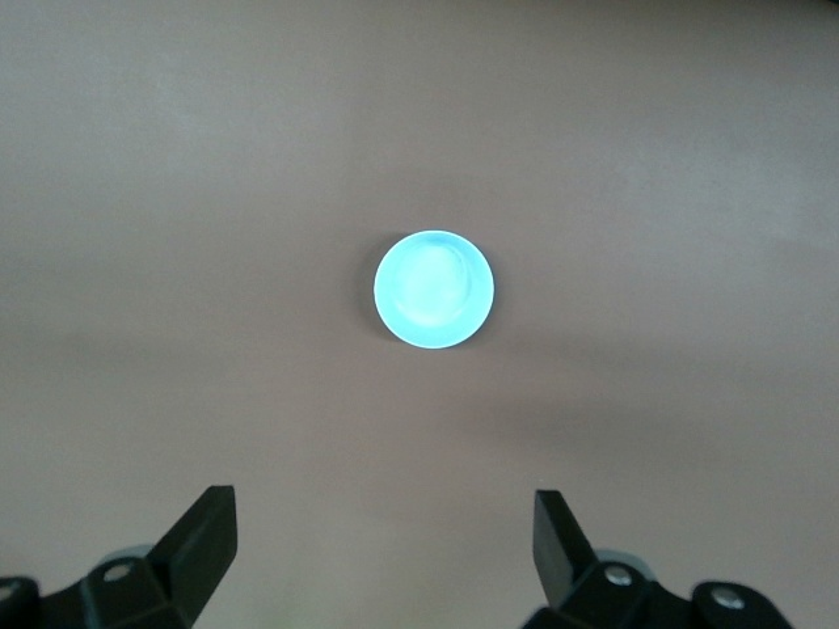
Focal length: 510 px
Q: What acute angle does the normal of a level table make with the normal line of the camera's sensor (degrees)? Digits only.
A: 12
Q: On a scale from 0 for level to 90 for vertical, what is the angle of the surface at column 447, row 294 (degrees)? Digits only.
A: 2
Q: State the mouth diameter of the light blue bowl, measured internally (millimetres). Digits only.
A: 109
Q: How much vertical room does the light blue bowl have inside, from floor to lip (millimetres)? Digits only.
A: 35
